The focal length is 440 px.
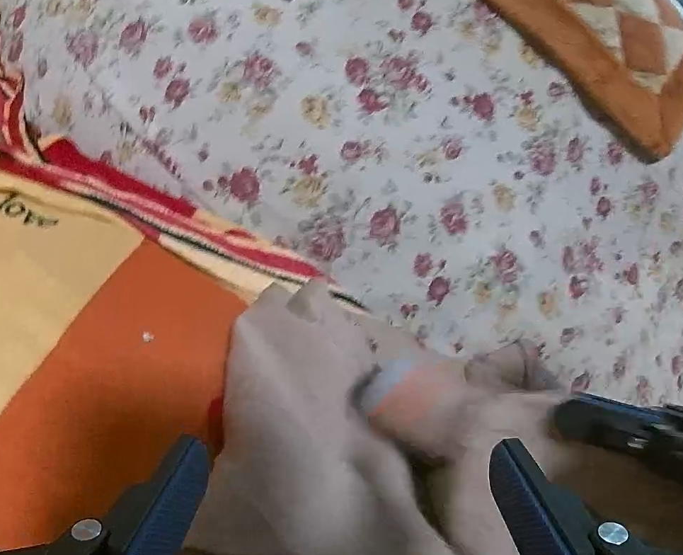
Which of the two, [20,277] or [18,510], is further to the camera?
[20,277]

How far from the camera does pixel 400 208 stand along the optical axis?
338 millimetres

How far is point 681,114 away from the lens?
0.354m

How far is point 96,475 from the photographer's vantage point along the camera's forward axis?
0.430ft

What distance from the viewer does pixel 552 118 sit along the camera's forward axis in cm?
36.4

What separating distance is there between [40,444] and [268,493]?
89mm

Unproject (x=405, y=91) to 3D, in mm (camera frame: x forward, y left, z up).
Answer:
(341, -53, 157)

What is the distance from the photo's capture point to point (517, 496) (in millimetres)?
89

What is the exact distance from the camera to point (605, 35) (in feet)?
1.089

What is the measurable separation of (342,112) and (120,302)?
0.218 metres

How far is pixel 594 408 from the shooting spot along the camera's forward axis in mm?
165

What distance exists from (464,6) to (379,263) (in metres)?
0.255

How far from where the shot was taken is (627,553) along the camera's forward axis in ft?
0.184

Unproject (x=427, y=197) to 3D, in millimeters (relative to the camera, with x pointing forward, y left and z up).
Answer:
(343, -69, 65)

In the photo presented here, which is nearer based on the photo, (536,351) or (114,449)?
(114,449)

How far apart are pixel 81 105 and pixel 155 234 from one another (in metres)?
0.140

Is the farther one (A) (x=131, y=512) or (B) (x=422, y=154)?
(B) (x=422, y=154)

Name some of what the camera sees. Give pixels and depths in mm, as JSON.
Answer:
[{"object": "beige garment", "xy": [326, 553], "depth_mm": 127}, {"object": "floral sheet", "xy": [354, 107], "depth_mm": 331}]
